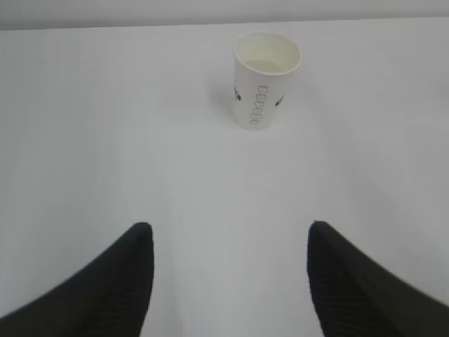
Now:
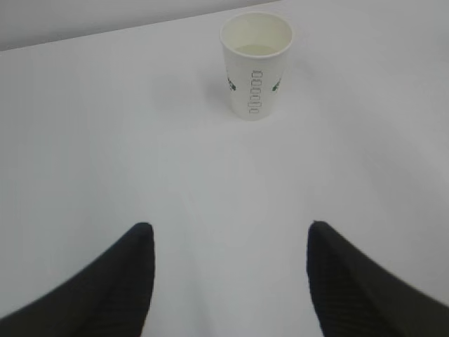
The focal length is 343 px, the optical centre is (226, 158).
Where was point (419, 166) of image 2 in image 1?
[401, 193]
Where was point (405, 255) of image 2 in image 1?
hidden
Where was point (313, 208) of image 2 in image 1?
[300, 220]
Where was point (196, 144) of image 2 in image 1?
[197, 147]
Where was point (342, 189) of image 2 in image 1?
[327, 205]
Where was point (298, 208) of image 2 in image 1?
[285, 218]
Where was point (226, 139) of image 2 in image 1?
[226, 145]
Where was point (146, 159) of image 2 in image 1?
[148, 154]
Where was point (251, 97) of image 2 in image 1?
[254, 109]
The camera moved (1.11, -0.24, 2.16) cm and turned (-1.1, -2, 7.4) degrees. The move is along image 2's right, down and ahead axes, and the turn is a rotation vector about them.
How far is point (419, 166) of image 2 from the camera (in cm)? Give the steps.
Match in image 1: (401, 193)
Lens distortion: small
Without the rotation = (401, 193) rotated by (1.1, 2, -7.4) degrees = (419, 163)
Shift in y = 163 - 166 = -3 px, too small to triangulate
Depth by eye ≈ 37.6 cm
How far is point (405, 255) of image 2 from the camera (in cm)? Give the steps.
Match in image 1: hidden, so can't triangulate
Depth by eye ≈ 31.8 cm
